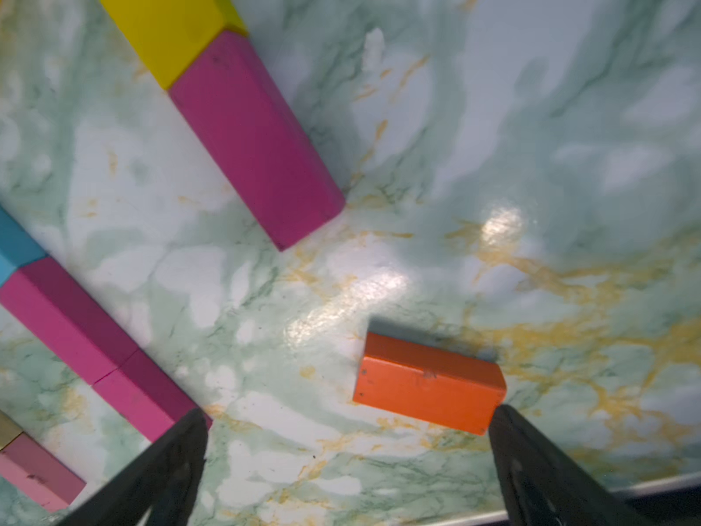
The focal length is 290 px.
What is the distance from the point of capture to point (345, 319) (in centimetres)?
13.5

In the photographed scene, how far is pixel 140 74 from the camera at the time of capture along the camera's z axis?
0.104 m

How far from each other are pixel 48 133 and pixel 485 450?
0.246m

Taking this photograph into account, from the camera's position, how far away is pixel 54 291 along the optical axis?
5.30 inches

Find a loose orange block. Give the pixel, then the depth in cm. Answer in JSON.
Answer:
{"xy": [427, 389], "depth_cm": 12.7}

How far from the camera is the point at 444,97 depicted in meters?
0.097

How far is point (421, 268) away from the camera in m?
0.121

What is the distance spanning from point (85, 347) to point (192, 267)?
0.227 ft

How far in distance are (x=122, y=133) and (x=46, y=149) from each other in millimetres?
38

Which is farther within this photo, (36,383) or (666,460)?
(36,383)

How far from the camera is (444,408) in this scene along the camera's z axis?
0.131 metres

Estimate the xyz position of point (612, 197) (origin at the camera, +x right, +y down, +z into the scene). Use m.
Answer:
(0.091, -0.021, 0.104)

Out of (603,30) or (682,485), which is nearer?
(603,30)

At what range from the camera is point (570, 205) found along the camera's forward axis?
10.7 cm

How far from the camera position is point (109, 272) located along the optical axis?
140mm

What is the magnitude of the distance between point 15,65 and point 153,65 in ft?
0.231

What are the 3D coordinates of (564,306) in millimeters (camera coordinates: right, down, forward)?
(86, 16, 122)

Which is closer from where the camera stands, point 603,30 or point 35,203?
point 603,30
